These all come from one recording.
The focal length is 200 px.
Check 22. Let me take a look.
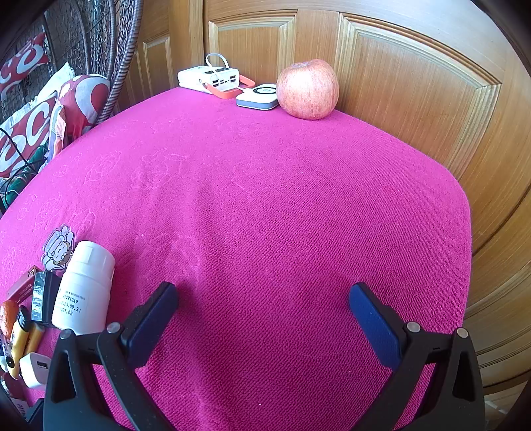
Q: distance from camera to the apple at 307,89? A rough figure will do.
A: 20 centimeters
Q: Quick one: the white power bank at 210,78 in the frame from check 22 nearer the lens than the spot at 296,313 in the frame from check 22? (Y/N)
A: N
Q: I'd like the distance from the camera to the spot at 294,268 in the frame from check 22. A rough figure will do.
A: 12 centimeters
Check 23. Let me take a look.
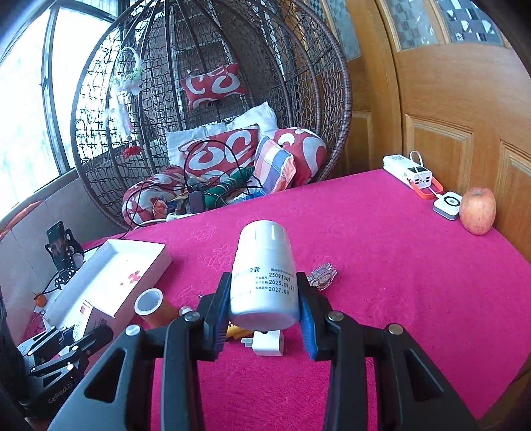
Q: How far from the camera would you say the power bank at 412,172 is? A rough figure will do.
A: 38 centimeters
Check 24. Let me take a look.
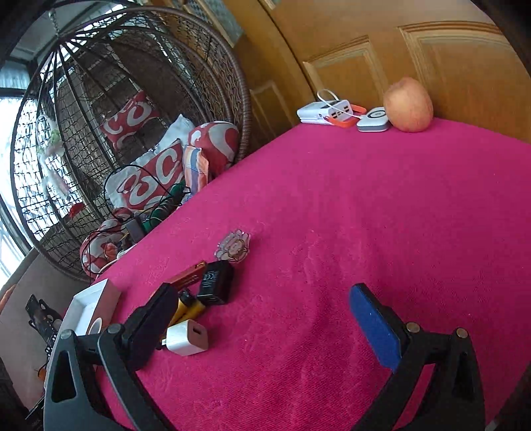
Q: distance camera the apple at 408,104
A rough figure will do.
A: 19 centimeters
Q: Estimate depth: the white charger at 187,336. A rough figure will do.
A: 14 centimeters
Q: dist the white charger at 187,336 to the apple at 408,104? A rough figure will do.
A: 37 centimeters
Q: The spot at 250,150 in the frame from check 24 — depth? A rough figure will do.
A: 52 centimeters
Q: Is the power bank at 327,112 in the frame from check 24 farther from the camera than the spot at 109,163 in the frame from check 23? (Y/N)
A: N
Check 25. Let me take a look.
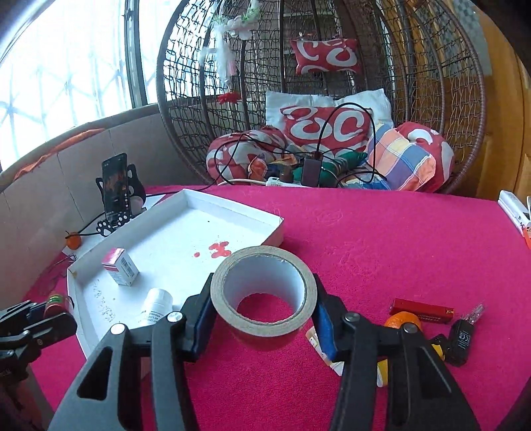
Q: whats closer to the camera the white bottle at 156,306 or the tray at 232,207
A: The white bottle
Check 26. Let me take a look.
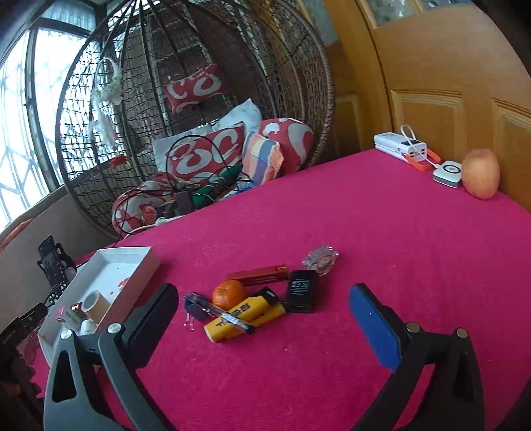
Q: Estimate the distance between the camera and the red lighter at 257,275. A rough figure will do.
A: 23 centimeters
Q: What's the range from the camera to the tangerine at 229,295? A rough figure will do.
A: 20 centimeters
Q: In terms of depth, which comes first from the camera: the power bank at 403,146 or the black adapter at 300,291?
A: The black adapter
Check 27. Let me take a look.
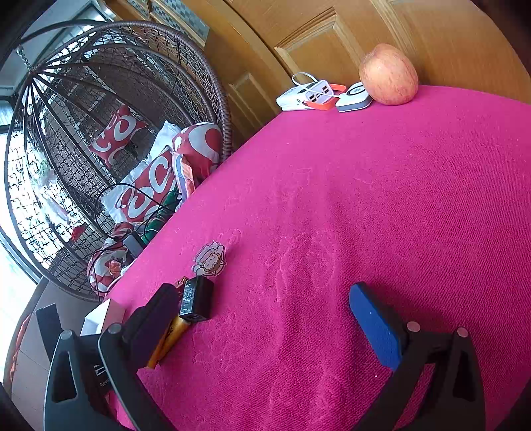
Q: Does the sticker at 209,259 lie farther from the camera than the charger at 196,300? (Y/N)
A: Y
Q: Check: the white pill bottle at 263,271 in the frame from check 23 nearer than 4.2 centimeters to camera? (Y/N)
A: N
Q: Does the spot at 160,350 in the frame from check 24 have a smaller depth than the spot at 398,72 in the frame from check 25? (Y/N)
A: Y
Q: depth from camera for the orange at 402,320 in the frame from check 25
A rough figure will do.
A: 14 centimeters
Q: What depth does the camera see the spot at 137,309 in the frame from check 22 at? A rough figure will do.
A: 7 centimeters
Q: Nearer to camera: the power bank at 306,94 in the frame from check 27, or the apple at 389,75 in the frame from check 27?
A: The apple
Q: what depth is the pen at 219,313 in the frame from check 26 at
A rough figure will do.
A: 19 centimeters
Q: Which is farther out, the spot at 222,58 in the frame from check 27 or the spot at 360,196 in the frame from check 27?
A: The spot at 222,58 in the frame from check 27
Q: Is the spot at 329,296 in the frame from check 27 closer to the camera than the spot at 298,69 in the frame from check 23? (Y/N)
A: Y
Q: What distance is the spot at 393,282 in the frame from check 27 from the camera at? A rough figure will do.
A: 10 centimeters
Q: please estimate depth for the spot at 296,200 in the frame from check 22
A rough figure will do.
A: 16 centimeters
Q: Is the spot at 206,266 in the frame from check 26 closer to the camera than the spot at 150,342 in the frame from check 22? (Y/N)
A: N
